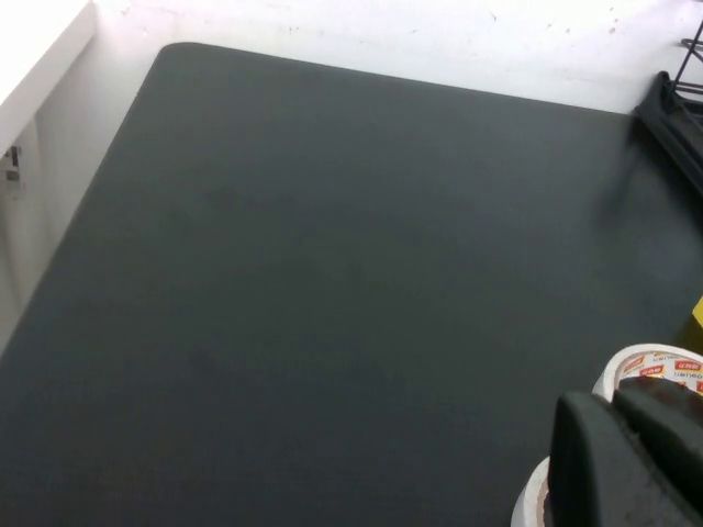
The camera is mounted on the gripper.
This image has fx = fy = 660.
Q: how far apart point 611,374 and point 423,43
I need it in m. Digits only.
A: 0.398
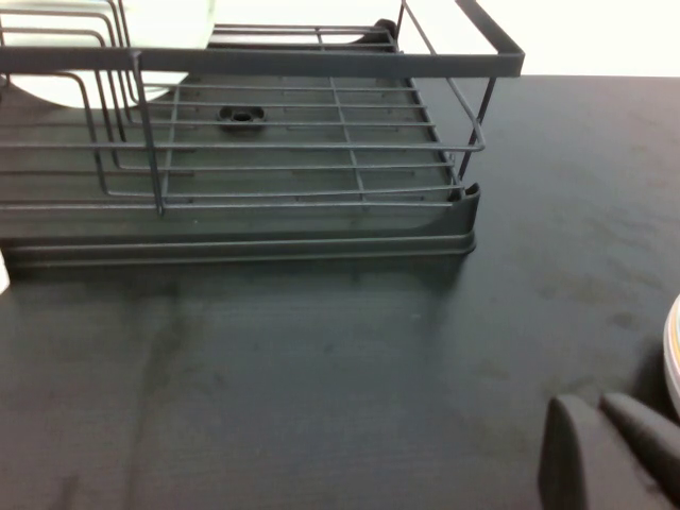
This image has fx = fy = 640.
Q: how far apart point 49,237 and point 371,37
I need it in m. Digits only.
A: 0.373
